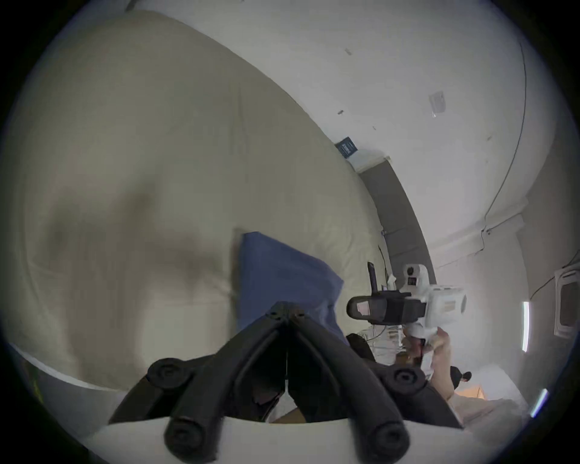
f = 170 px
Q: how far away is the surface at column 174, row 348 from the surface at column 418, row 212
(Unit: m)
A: 2.89 m
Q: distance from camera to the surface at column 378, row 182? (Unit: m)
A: 1.25 m
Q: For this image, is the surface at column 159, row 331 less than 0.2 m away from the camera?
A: yep
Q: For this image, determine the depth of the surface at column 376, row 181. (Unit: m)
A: 1.26 m
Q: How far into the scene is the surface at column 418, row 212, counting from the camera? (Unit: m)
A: 2.11 m
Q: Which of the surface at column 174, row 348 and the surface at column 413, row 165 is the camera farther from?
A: the surface at column 413, row 165
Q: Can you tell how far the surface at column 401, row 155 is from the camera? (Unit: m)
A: 1.28 m
